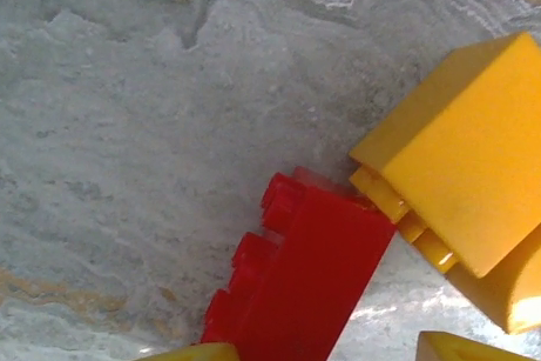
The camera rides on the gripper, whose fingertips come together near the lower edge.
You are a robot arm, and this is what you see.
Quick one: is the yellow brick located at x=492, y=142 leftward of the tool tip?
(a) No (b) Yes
(a)
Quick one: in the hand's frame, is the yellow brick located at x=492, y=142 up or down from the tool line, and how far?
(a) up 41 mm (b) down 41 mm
(a)
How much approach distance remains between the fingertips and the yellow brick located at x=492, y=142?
15 mm
